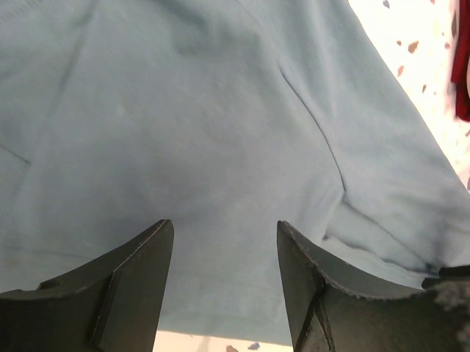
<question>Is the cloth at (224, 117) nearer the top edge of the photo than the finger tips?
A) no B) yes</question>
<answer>B)</answer>
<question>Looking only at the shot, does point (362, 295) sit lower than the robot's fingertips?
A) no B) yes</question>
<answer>B)</answer>
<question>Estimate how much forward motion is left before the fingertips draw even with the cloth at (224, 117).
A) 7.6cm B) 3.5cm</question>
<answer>A)</answer>
